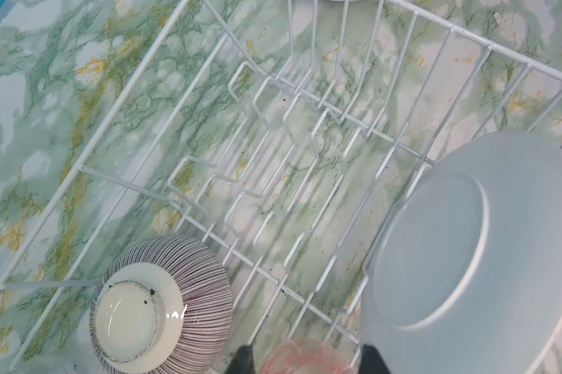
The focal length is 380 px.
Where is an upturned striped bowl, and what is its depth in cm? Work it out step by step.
Position in the image: (173, 297)
Edges: (88, 313), (231, 313)
Span in the image = 231 - 88 = 143 px
True span: about 10.0 cm
Depth = focal length * true span / span in the image = 380 * 10.0 / 143 = 26.6 cm
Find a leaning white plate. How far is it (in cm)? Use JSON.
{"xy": [476, 275], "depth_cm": 18.7}
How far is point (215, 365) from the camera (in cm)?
32.4
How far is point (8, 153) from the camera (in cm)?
39.4
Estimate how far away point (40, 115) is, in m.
0.400
